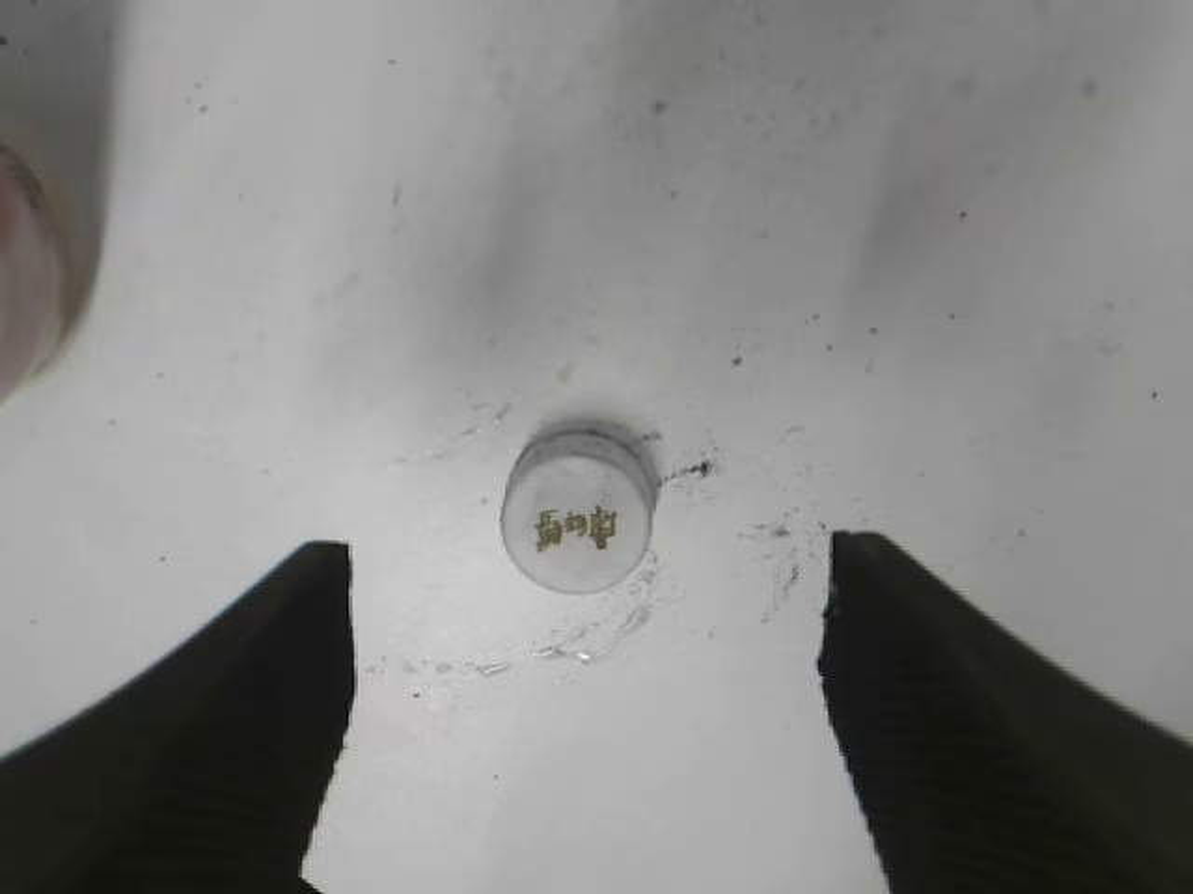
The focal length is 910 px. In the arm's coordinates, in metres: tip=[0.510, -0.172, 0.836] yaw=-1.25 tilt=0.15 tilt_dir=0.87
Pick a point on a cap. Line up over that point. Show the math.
Cap: pixel (580, 514)
Where the gripper would land: (607, 474)
Gap right in the image ≈ -0.005 m
Gap up in the image ≈ -0.008 m
Image right, in the arm's axes = (cos(yaw), sin(yaw)) = (cos(-1.25), sin(-1.25)) = (0.315, -0.949)
Image up, in the arm's axes = (-sin(yaw), cos(yaw)) = (0.949, 0.315)
Move = gap right · image right + gap up · image up = -0.005 · (0.315, -0.949) + (-0.008) · (0.949, 0.315) = (-0.009, 0.002) m
New position = tip + move = (0.510, -0.172) + (-0.009, 0.002) = (0.501, -0.170) m
Distance to move = √((-0.009)² + 0.002²) = 0.009 m
Lined up before moving (within 0.02 m)? 0.009 < 0.02, so yes
